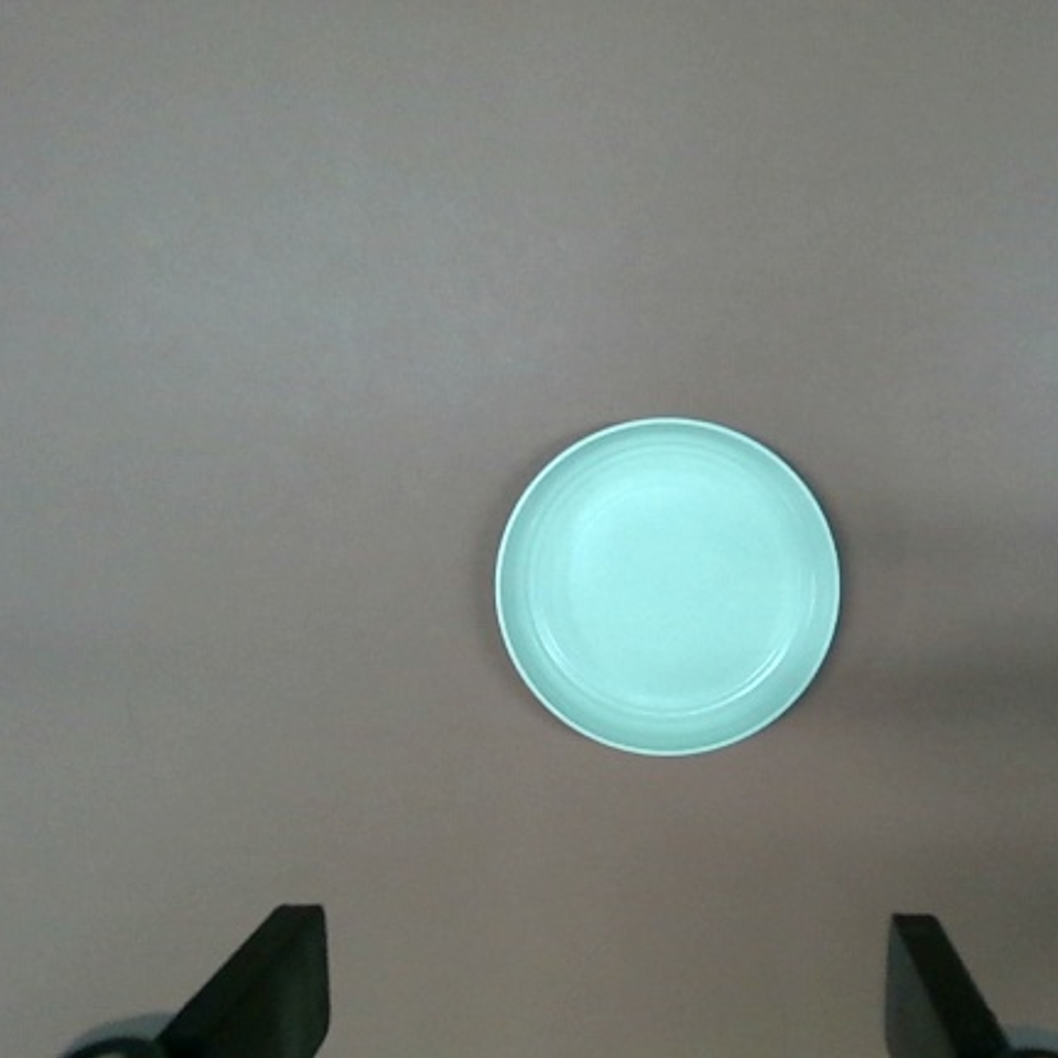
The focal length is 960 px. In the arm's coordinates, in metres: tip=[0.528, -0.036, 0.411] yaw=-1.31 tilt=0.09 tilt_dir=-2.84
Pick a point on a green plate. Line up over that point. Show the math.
Green plate: at (666, 583)
Where the gripper would land: (650, 584)
Offset right in the image: about 0.009 m
Offset up in the image: about 0.002 m
Image right, in the arm's axes = (cos(yaw), sin(yaw)) = (cos(-1.31), sin(-1.31)) = (0.258, -0.966)
Image up, in the arm's axes = (-sin(yaw), cos(yaw)) = (0.966, 0.258)
Move = offset right * image right + offset up * image up = 0.009 * (0.258, -0.966) + 0.002 * (0.966, 0.258) = (0.004, -0.008) m
Target = tip + move = (0.528, -0.036) + (0.004, -0.008) = (0.532, -0.044) m
Distance to move = sqrt(0.004^2 + (-0.008)^2) = 0.009 m
Already lined up (within 0.02 m)? 0.009 < 0.02, so yes
